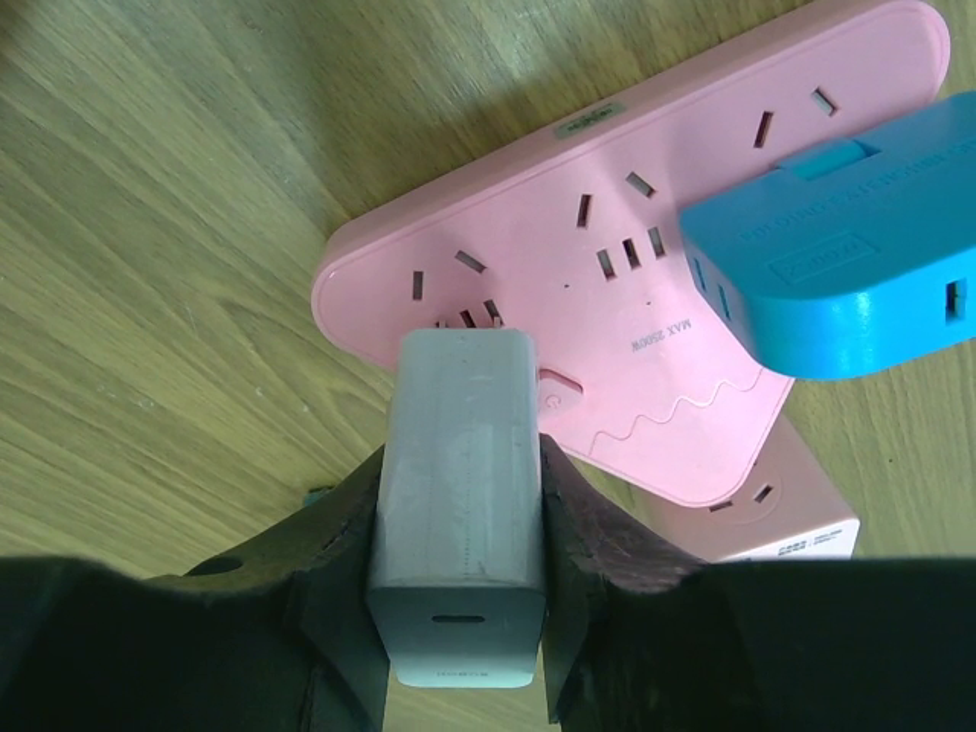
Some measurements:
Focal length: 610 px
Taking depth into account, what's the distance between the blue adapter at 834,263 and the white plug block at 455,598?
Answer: about 82 millimetres
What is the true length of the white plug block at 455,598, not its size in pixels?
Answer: about 73 millimetres
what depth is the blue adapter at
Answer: about 96 millimetres
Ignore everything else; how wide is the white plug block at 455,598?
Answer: about 28 millimetres
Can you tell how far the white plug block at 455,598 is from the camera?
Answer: about 97 millimetres
